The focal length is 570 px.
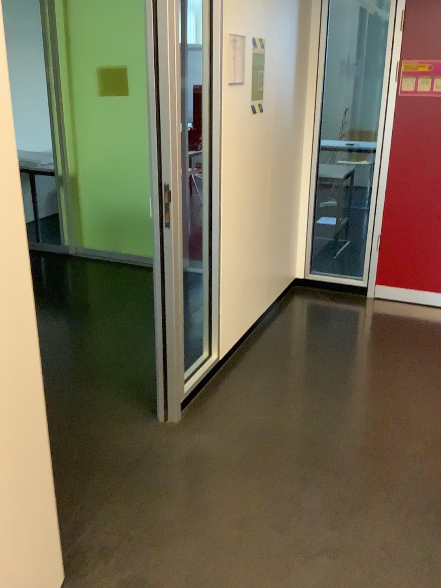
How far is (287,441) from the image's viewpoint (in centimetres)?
255

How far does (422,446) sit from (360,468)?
33cm

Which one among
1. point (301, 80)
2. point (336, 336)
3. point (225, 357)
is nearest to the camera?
point (225, 357)

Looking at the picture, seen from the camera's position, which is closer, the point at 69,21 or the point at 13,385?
the point at 13,385

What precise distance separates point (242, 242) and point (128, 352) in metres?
0.93

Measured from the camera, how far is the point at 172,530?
2.05 m

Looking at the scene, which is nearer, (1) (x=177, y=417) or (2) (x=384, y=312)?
(1) (x=177, y=417)

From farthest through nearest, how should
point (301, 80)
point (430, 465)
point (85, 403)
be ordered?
point (301, 80) → point (85, 403) → point (430, 465)

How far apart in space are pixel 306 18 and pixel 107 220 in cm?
230

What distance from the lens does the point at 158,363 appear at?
263 cm

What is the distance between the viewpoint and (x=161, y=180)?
7.53ft

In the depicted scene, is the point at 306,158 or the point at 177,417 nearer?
the point at 177,417

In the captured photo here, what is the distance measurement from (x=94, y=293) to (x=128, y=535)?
2.43 m

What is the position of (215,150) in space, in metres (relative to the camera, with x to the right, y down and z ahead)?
(-0.03, -0.67, 2.66)

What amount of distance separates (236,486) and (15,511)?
1.02 metres

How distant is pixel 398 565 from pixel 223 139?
1.90m

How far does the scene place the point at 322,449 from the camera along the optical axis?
2500mm

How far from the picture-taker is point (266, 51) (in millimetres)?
3102

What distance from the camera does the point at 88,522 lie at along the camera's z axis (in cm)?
207

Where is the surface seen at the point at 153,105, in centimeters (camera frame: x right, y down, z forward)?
(-26, -74, 220)

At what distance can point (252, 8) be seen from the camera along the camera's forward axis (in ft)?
9.49

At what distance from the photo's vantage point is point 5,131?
4.15 feet

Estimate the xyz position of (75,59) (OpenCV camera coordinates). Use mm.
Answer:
(-1175, -1898, 4566)
